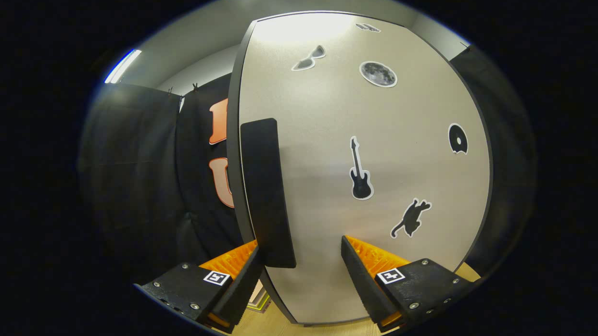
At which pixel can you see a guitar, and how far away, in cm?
(360, 170), 14.4 cm

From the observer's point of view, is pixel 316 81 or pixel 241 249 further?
pixel 316 81

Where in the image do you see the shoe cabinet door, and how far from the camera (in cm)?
(376,138), 14.2 cm

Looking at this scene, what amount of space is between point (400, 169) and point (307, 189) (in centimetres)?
10.0

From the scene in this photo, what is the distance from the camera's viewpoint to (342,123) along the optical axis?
0.148 m

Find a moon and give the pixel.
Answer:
(378, 74)

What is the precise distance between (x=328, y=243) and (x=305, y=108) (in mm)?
163

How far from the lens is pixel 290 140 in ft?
0.506

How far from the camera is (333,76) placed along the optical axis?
5.95 inches

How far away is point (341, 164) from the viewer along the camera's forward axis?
0.146 metres

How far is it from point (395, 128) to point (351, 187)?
0.088 m

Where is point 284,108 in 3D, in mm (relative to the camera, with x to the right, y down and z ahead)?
(-17, -74, 157)

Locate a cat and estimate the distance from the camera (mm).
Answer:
(411,218), 133 mm

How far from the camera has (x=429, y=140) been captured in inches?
5.24

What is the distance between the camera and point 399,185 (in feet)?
0.450

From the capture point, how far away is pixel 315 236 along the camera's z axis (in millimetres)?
148

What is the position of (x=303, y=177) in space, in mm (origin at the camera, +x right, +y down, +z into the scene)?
(5, 11, 151)

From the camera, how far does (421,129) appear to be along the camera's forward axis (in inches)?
5.32

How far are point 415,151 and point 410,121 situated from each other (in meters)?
0.039
